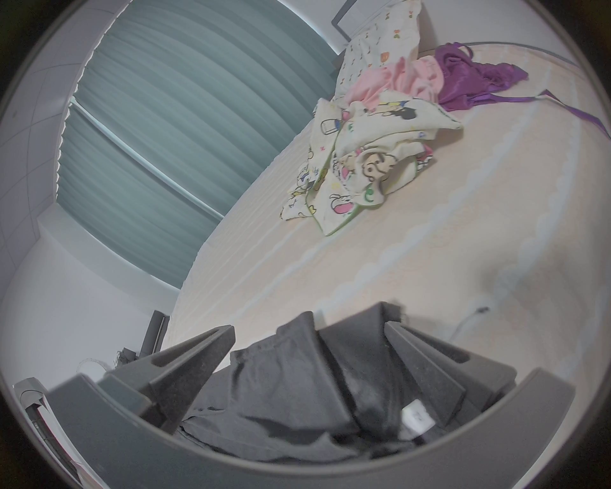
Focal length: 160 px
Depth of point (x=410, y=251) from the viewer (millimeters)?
127 millimeters from the camera.

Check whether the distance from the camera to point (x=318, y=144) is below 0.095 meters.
No.

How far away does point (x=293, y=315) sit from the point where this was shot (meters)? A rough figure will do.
I'd estimate 0.18 meters.

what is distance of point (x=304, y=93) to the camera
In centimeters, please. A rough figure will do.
Roughly 104 centimeters.

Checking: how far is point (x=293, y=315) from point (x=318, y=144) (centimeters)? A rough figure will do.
Around 25 centimeters.

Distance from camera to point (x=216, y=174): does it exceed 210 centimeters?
No.

